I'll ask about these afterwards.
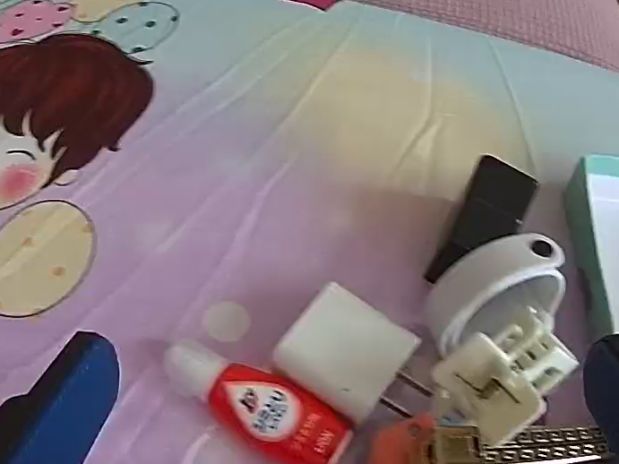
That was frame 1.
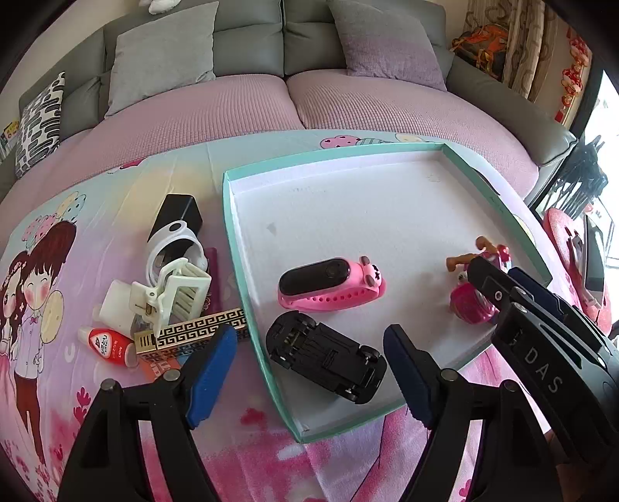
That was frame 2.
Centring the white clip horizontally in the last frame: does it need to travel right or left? right
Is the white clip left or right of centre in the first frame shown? right
